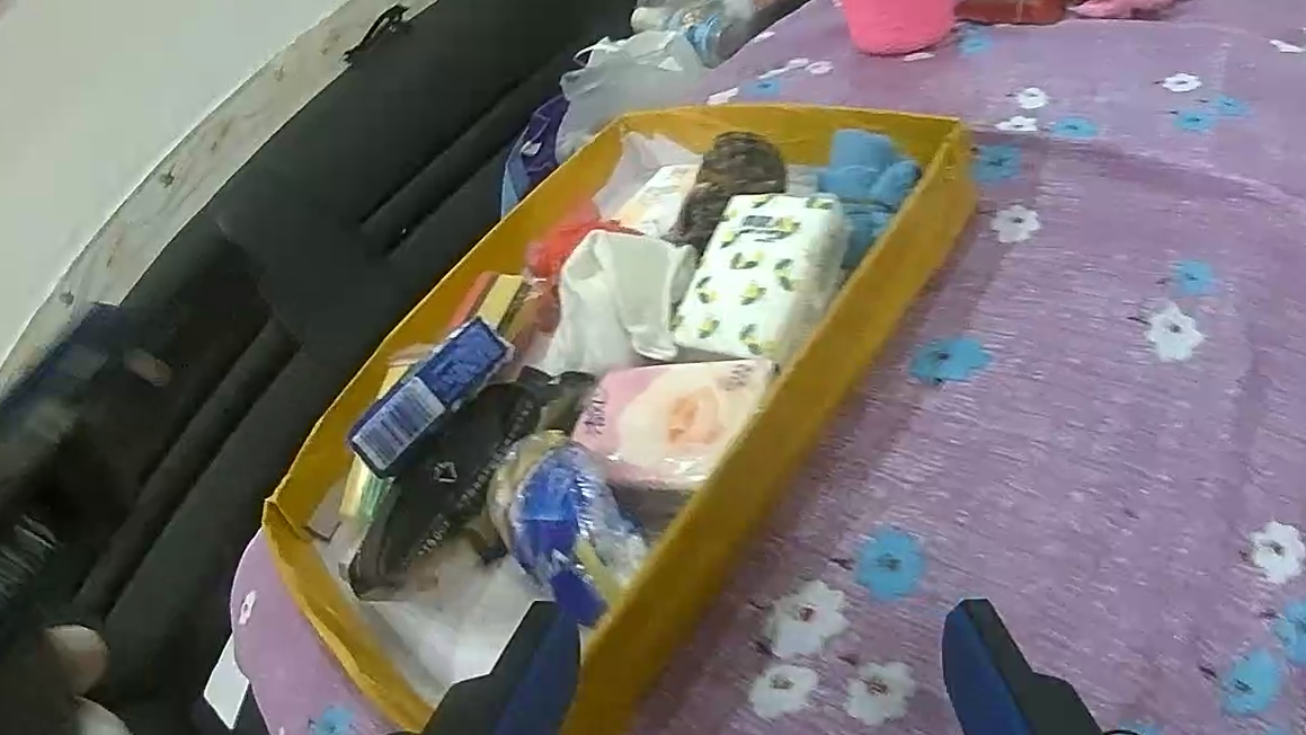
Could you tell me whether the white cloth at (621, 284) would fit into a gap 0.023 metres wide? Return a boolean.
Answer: false
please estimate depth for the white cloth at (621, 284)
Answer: 0.265 metres
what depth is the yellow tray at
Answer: 0.191 metres
